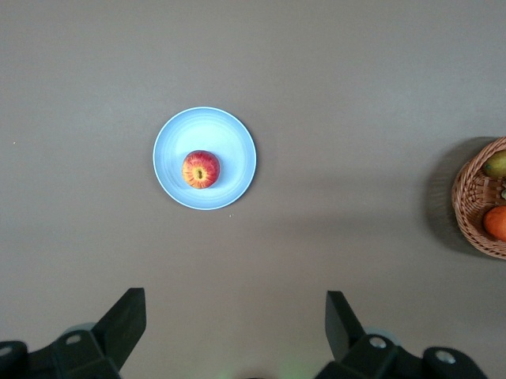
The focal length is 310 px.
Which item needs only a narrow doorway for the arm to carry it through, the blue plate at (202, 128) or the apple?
The apple

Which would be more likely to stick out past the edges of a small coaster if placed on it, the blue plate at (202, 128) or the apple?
The blue plate

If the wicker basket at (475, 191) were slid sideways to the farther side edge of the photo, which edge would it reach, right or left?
Left

